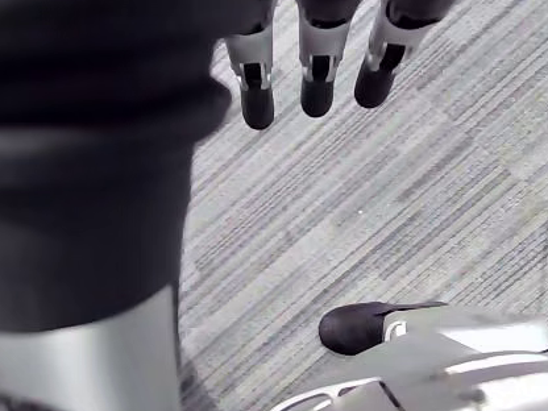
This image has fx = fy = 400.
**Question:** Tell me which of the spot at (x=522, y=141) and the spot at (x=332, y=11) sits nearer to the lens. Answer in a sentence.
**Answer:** It's the spot at (x=332, y=11).

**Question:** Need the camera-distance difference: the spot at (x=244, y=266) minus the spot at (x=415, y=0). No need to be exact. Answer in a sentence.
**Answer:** It's 57 cm farther away.

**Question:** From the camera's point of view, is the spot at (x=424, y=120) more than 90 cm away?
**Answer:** No.

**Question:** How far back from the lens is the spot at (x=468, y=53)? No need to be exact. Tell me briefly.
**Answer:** Close to 61 cm.

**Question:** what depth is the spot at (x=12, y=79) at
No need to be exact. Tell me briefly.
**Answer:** Somewhere near 5 cm.

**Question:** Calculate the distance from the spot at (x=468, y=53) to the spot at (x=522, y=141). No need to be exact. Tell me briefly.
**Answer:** Somewhere around 16 cm.

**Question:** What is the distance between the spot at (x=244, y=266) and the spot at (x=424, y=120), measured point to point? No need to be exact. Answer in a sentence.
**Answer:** That's roughly 36 cm.

